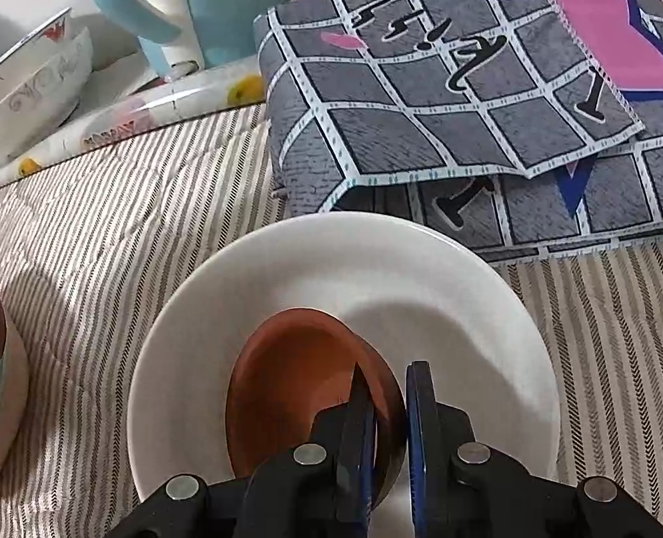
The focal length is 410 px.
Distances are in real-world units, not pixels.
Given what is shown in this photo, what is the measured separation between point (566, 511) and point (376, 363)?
0.196ft

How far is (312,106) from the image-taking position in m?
0.15

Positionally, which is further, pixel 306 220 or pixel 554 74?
pixel 554 74

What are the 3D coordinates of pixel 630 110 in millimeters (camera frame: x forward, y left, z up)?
(152, -145, 80)

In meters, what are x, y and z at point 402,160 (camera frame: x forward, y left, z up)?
(0.137, -0.024, 0.038)

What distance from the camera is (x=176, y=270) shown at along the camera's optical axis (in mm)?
213

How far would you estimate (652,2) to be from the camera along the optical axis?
15.9 centimetres

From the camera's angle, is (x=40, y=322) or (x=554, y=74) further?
(x=40, y=322)

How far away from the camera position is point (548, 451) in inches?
3.21

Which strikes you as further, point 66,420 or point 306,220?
point 66,420

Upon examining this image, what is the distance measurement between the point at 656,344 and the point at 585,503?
12.5cm

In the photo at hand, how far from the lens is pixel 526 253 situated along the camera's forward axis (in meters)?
0.17

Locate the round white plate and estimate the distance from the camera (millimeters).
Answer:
(450, 282), 118 millimeters

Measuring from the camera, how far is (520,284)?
165 mm

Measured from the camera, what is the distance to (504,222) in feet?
0.56

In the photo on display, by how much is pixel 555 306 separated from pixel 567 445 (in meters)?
0.06

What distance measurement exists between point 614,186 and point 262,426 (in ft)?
0.60

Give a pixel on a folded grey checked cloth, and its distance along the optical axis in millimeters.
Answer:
(504, 102), 173 millimeters

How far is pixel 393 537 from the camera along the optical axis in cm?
11.1
